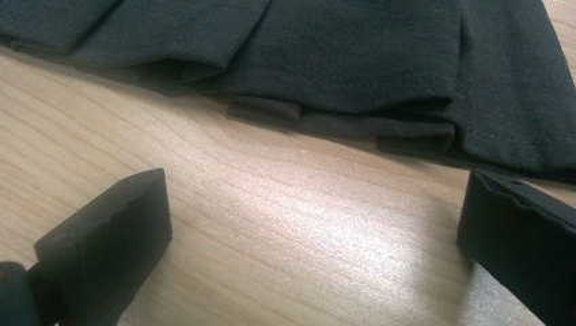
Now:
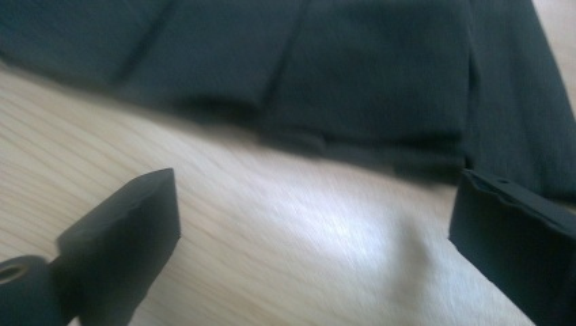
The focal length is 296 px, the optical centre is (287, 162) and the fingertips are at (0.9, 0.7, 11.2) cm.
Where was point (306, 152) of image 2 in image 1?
[278, 124]
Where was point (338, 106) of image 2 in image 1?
[315, 73]
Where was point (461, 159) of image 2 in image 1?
[450, 130]
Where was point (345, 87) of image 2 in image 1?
[324, 53]
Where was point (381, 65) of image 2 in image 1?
[363, 30]
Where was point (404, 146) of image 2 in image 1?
[386, 115]
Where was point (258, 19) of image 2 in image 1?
out of view
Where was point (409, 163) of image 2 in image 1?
[392, 134]
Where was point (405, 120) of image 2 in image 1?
[388, 85]
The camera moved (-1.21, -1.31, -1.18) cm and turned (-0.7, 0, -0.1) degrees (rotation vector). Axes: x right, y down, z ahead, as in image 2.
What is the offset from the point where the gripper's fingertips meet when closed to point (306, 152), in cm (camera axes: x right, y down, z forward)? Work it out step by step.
Match in image 1: (278, 124)
Lens distortion: small
Corrected for the turn = (278, 124) rotated by (0.7, 0, 0.1) degrees = (278, 120)
Shift in y = 120 - 152 = -32 px
Pixels from centre = 120 - 162 = -42 px
Depth = (focal length * move down - pixels from centre * move ahead) / shift = (296 * (-1.31) - (-42) * (-1.18)) / (-32) = (-387.76 - 49.56) / (-32) = -437.32 / (-32) = 13.7 cm
Right of the camera = (x - centre x) * depth / focal length = (306 - 287) * 13.7 / 296 = 0.9 cm
Down from the camera = (y - centre y) * depth / focal length = (152 - 162) * 13.7 / 296 = -0.5 cm
From the fingertips = (right, down, depth) - fingertips = (0.9, -0.5, 13.7) - (0.9, 0.7, 11.2) = (0.0, -1.2, 2.5) cm
Between the fingers? no
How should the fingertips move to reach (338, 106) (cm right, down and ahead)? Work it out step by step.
Match in image 1: (315, 73)
Lens distortion: small
Corrected for the turn = (315, 73) rotated by (0.7, 0, 0.1) degrees = (315, 69)
Shift in y = 69 - 106 = -37 px
Pixels from centre = 69 - 162 = -93 px
Depth = (focal length * move down - pixels from centre * move ahead) / shift = (296 * (-1.31) - (-93) * (-1.18)) / (-37) = (-387.76 - 109.74) / (-37) = -497.5 / (-37) = 13.4 cm
Right of the camera = (x - centre x) * depth / focal length = (338 - 287) * 13.4 / 296 = 2.3 cm
Down from the camera = (y - centre y) * depth / focal length = (106 - 162) * 13.4 / 296 = -2.5 cm
From the fingertips = (right, down, depth) - fingertips = (2.3, -2.5, 13.4) - (0.9, 0.7, 11.2) = (1.4, -3.2, 2.2) cm
Between the fingers? no
